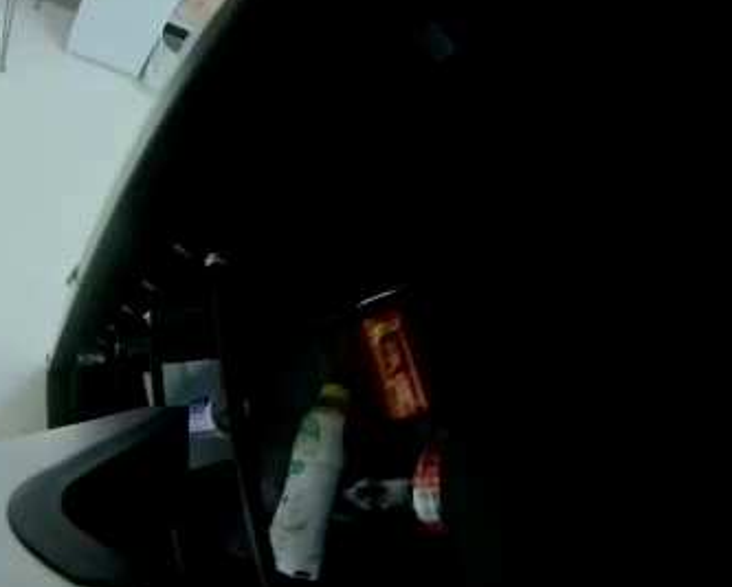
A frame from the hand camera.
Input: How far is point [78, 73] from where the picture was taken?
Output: 76.3 centimeters
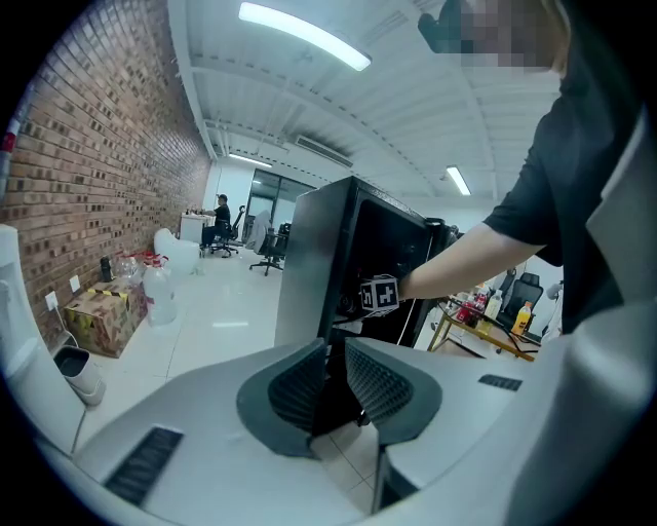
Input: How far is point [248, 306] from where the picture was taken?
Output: 160.5 centimeters
